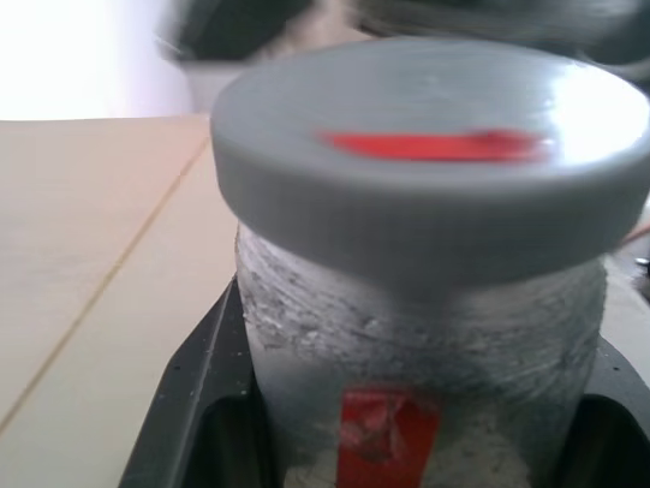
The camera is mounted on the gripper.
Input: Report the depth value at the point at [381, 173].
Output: 0.050 meters
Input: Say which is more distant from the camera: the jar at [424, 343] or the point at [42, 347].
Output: the point at [42, 347]
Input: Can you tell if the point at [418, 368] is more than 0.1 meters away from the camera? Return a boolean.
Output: false
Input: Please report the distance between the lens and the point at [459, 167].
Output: 0.051 meters
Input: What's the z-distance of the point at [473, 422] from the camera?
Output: 0.055 meters
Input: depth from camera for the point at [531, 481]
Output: 0.062 meters
